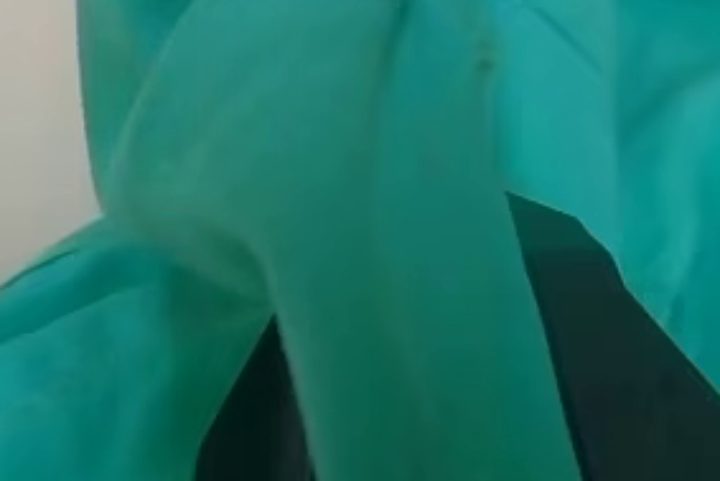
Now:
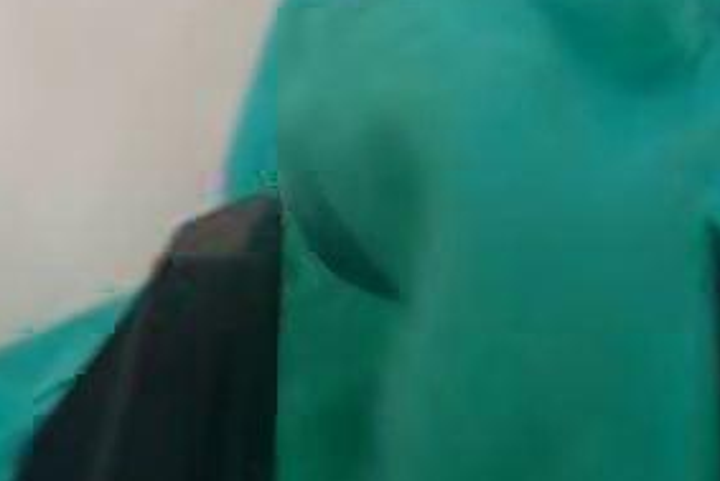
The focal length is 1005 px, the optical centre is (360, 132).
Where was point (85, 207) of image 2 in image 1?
[24, 168]
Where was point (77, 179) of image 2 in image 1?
[14, 146]
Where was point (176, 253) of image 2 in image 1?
[106, 218]
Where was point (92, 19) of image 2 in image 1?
[0, 7]
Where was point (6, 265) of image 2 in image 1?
out of view
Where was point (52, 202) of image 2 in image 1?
out of view
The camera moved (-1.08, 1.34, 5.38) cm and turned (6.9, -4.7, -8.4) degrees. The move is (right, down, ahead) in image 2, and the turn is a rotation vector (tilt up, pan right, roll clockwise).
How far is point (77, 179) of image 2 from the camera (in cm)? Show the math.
In image 1: (14, 146)
Lens distortion: small
Corrected for the turn = (14, 146) rotated by (-6.9, 4.7, 8.4) degrees = (95, 222)
Parallax in y = 222 - 179 = 43 px
Pixels from centre = 222 - 132 = 90 px
Depth = (focal length * move down - pixels from centre * move ahead) / parallax = (1005 * 1.34 - 90 * 5.38) / 43 = (1346.7 - 484.2) / 43 = 862.5 / 43 = 20.1 cm
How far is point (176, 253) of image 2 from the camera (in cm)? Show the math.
In image 1: (106, 218)
Lens distortion: small
Corrected for the turn = (106, 218) rotated by (-6.9, 4.7, 8.4) degrees = (170, 306)
Parallax in y = 306 - 253 = 53 px
Pixels from centre = 306 - 132 = 174 px
Depth = (focal length * move down - pixels from centre * move ahead) / parallax = (1005 * 1.34 - 174 * 5.38) / 53 = (1346.7 - 936.12) / 53 = 410.58 / 53 = 7.7 cm
